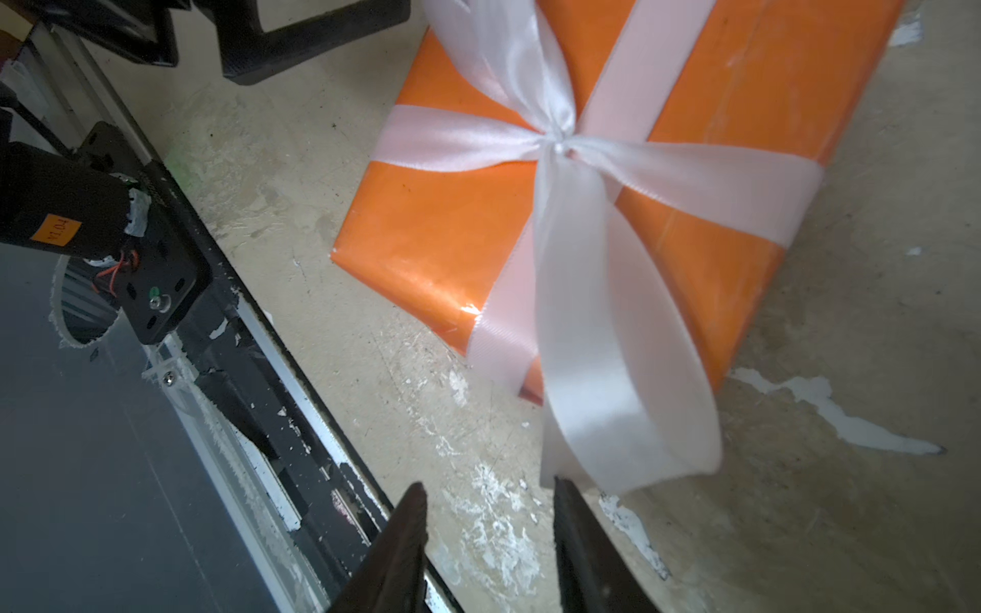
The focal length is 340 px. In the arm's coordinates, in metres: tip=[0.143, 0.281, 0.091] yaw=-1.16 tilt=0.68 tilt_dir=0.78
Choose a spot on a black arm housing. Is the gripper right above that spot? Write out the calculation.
Black arm housing: at (80, 195)
Going straight down, the gripper lands at: (536, 440)
Offset right in the image ~ -0.303 m
Offset up in the image ~ 0.139 m
Image right, in the arm's axes = (cos(yaw), sin(yaw)) = (cos(-1.16), sin(-1.16)) = (0.399, -0.917)
Image up, in the arm's axes = (-sin(yaw), cos(yaw)) = (0.917, 0.399)
Move = offset right * image right + offset up * image up = -0.303 * (0.399, -0.917) + 0.139 * (0.917, 0.399) = (0.007, 0.333) m
New position = tip + move = (0.143, 0.281) + (0.007, 0.333) = (0.150, 0.614) m
Length of the move = sqrt(0.007**2 + 0.333**2) = 0.333 m
Lined up (within 0.02 m)? 0.333 >= 0.02, so no
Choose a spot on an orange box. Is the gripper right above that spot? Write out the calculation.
Orange box: at (456, 233)
Going straight down, the gripper lands at: (536, 440)
Offset right in the image ~ -0.012 m
Offset up in the image ~ 0.074 m
Image right, in the arm's axes = (cos(yaw), sin(yaw)) = (cos(-1.16), sin(-1.16)) = (0.399, -0.917)
Image up, in the arm's axes = (-sin(yaw), cos(yaw)) = (0.917, 0.399)
Move = offset right * image right + offset up * image up = -0.012 * (0.399, -0.917) + 0.074 * (0.917, 0.399) = (0.063, 0.041) m
New position = tip + move = (0.143, 0.281) + (0.063, 0.041) = (0.206, 0.322) m
Length of the move = sqrt(0.063**2 + 0.041**2) = 0.075 m
Lined up (within 0.02 m)? 0.075 >= 0.02, so no
